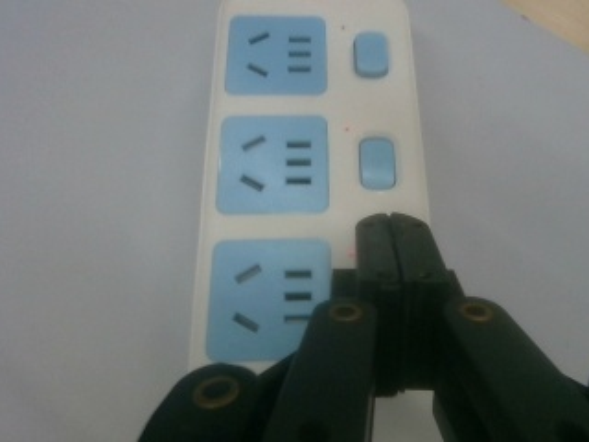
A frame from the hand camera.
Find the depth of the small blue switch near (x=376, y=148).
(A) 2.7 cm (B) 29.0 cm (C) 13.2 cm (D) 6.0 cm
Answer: (C)
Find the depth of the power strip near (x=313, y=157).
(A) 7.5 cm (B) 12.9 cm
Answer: (B)
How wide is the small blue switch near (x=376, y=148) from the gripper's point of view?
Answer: 1.1 cm
